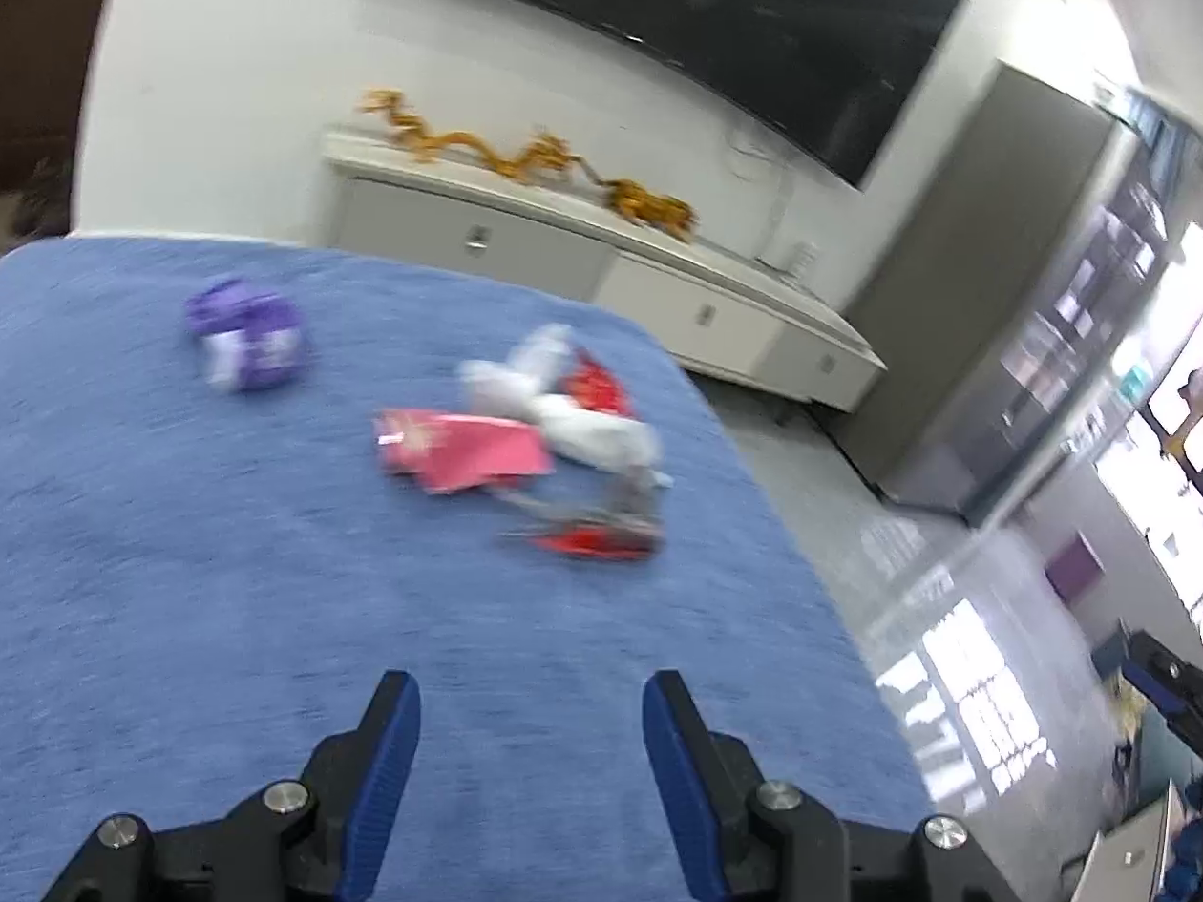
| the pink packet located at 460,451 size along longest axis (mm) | 87 |
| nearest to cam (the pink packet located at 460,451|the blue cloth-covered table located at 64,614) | blue cloth-covered table |
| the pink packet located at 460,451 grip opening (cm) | 3.8 |
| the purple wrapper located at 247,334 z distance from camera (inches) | 10.4 |
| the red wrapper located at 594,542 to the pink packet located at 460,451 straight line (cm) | 7.9 |
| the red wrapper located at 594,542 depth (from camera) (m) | 0.288 |
